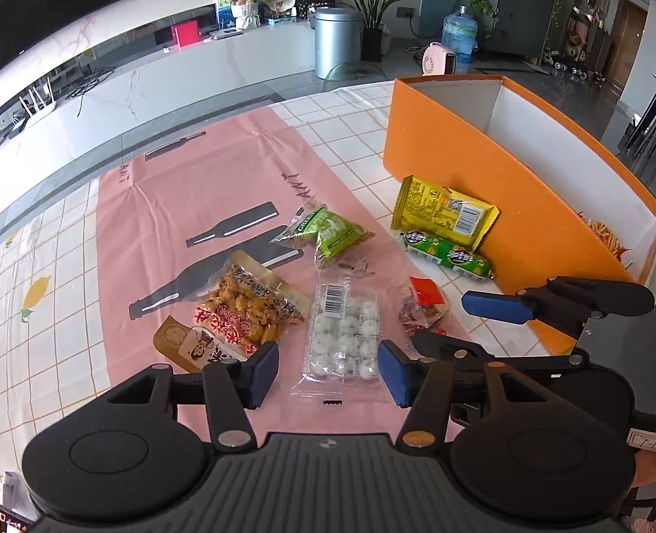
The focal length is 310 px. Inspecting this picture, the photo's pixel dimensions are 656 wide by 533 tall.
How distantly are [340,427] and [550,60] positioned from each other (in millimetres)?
4307

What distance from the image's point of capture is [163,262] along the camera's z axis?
0.278m

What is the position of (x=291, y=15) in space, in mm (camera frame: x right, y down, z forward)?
(-200, -1383, 1310)

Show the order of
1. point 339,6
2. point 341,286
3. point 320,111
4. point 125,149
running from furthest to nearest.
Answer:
point 339,6
point 125,149
point 320,111
point 341,286

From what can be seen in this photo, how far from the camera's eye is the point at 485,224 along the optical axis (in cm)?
24.9

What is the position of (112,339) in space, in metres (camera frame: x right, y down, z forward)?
(-0.195, 0.065, 0.230)

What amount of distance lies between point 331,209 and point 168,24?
5.473 ft

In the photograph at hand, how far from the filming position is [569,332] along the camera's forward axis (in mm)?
141

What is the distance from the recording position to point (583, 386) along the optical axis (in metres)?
0.091

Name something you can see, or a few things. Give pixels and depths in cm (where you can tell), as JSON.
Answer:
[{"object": "pink mat", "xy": [192, 177], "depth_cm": 34.8}, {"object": "table", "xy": [54, 228]}, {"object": "clear ball pack", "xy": [343, 333]}]

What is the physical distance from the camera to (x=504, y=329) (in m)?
0.242

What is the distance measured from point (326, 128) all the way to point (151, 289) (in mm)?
307

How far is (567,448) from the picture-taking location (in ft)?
0.144

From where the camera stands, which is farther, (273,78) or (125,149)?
(273,78)

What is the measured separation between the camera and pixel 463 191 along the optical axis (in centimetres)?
26.3

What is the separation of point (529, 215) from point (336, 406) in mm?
205

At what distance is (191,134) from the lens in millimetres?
413

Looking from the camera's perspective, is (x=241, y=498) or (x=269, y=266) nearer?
(x=241, y=498)
